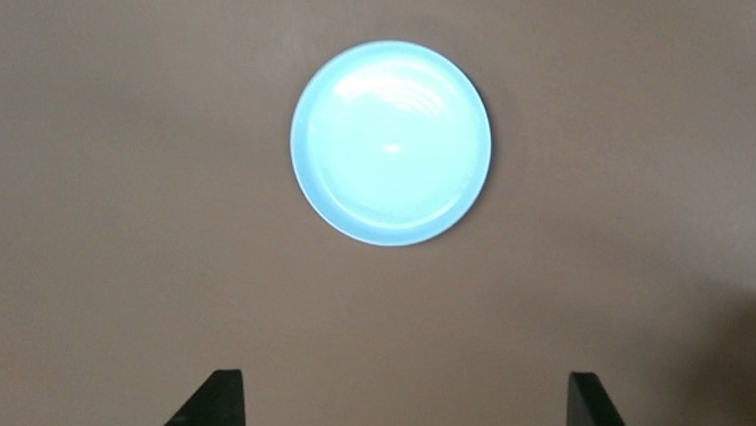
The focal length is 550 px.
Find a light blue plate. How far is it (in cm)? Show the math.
Position in the image: (389, 131)
Endpoints: (390, 41), (390, 244)
Size in the image = 244 - 41 = 203 px
Physical size: about 18.6 cm
Depth = focal length * physical size / size in the image = 550 * 18.6 / 203 = 50.4 cm
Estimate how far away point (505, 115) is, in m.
0.51
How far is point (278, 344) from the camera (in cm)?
54.8
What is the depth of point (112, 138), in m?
0.55
